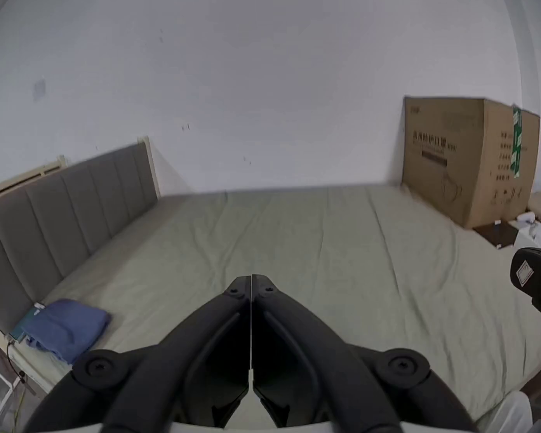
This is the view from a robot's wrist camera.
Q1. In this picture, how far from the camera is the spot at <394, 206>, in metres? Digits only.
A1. 0.903

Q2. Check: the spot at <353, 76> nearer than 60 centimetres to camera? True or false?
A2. false

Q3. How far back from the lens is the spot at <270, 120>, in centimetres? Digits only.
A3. 107.9

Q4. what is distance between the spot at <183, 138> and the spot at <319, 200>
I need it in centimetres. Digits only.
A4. 81.4

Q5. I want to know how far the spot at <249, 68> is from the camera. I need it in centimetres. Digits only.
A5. 95.2

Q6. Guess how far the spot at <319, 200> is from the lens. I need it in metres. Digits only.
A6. 1.027

